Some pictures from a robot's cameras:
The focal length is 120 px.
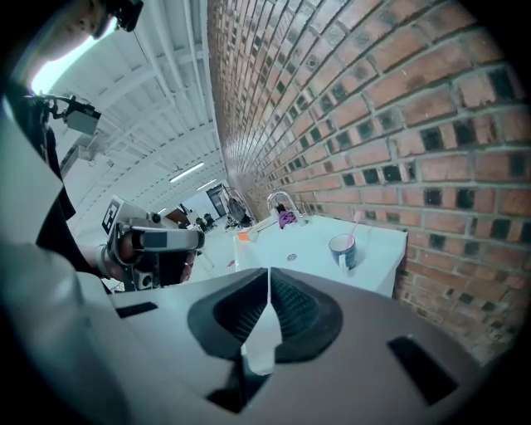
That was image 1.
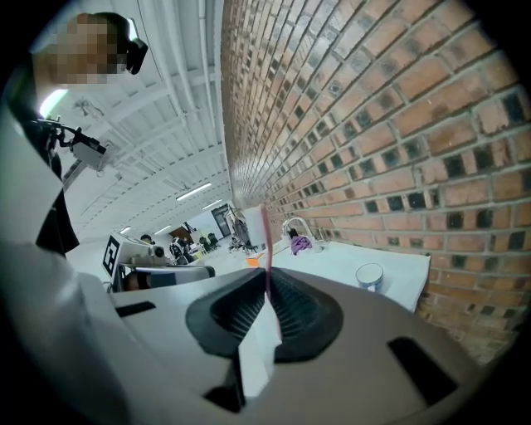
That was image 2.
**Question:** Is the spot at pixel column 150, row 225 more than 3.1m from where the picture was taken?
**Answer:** yes

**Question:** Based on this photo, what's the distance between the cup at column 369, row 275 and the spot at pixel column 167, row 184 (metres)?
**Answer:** around 4.30m

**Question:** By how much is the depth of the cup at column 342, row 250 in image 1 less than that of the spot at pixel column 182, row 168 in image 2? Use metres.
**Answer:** 2.23m

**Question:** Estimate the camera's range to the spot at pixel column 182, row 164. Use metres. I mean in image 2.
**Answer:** around 2.51m

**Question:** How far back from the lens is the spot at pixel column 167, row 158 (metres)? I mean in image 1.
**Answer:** around 2.67m

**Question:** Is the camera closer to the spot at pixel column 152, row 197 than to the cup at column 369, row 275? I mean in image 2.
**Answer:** no

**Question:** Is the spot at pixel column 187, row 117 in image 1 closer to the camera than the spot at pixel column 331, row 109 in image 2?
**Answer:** no

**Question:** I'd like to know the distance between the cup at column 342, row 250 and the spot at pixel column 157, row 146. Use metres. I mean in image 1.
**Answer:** around 3.45m

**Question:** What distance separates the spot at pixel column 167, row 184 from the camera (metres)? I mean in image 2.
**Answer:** around 3.03m

